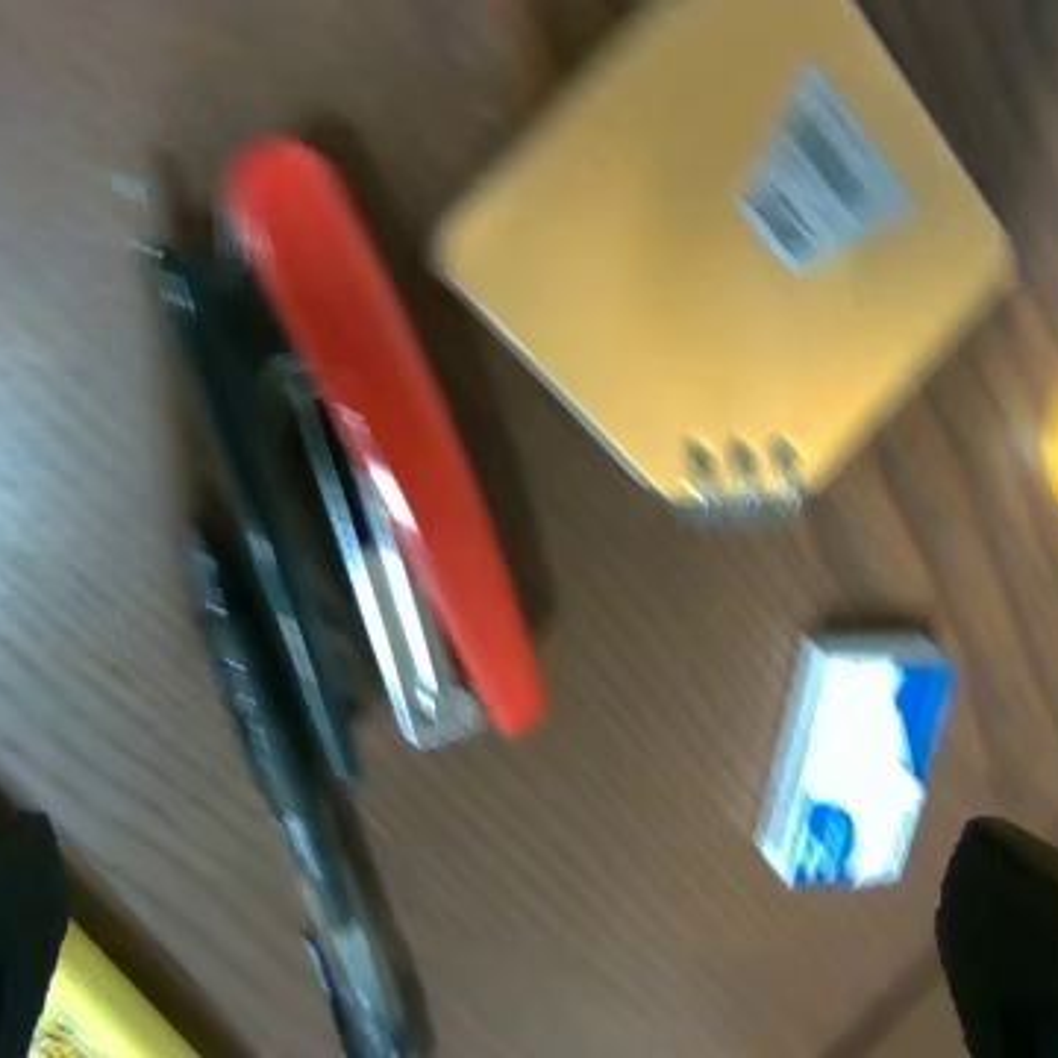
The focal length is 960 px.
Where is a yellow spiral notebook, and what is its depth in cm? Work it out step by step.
Pixel: (727, 248)
Endpoints: (572, 407), (903, 76)
Size in the image = √((903 - 572)² + (407 - 76)²) = 468 px
Actual size ≈ 8.0 cm
Depth = focal length × actual size / size in the image = 960 × 8.0 / 468 = 16.4 cm
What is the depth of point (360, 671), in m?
0.177
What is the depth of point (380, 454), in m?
0.146
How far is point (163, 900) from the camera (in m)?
0.179
